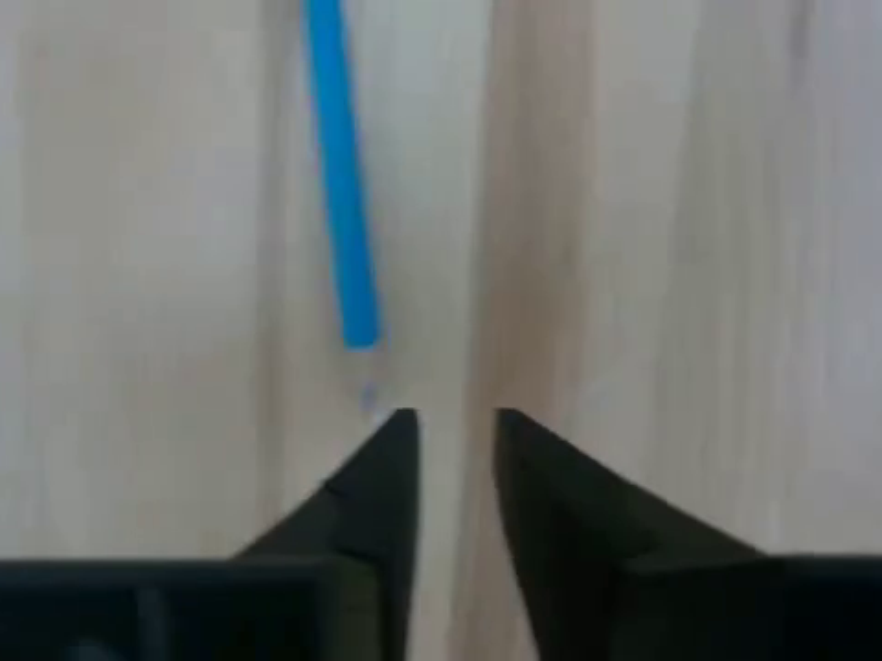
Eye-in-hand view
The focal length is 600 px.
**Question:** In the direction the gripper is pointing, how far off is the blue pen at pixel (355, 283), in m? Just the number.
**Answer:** 0.030

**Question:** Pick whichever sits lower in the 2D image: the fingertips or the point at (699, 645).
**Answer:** the point at (699, 645)

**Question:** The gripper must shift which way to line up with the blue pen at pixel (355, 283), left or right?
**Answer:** left

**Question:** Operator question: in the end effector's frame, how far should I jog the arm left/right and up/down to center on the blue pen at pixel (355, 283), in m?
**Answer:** 0.022 left; 0.022 up

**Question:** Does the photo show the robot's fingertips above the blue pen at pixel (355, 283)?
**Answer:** no

